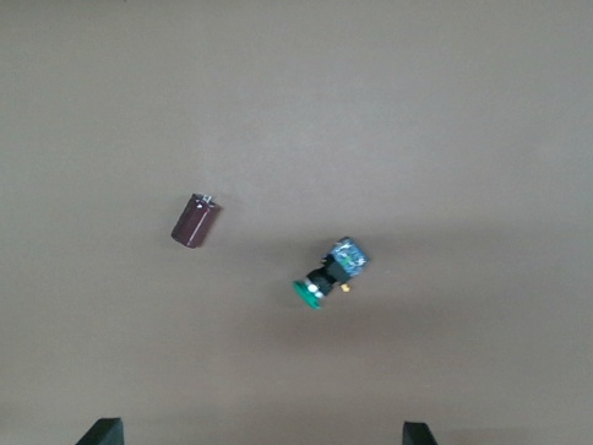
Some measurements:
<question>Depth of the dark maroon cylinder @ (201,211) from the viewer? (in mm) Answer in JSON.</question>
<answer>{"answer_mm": 487}</answer>
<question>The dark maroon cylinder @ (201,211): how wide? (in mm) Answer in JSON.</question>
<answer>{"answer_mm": 31}</answer>
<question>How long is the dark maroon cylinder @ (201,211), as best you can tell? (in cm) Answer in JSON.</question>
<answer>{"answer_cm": 5.6}</answer>
